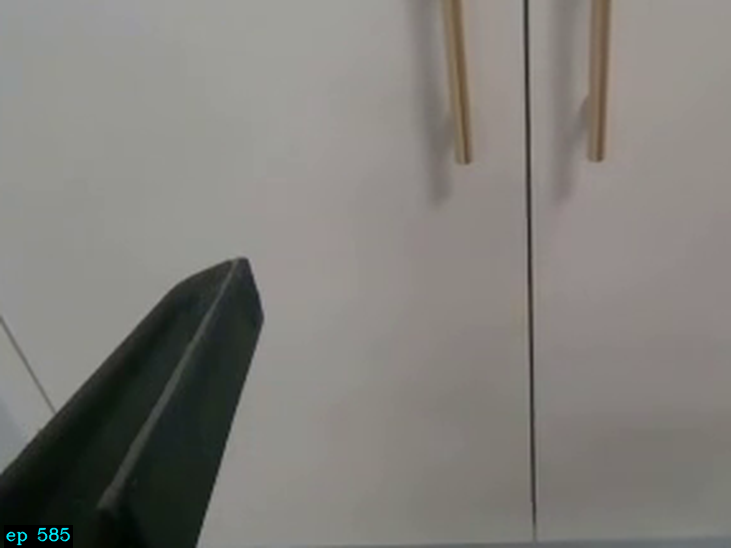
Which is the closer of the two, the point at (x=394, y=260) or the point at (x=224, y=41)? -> the point at (x=224, y=41)
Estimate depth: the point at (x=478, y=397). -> 647 mm
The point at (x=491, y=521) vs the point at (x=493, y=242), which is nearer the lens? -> the point at (x=493, y=242)
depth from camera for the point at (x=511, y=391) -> 642 mm
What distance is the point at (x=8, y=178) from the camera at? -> 569 mm
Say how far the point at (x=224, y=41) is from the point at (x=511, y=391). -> 332 mm
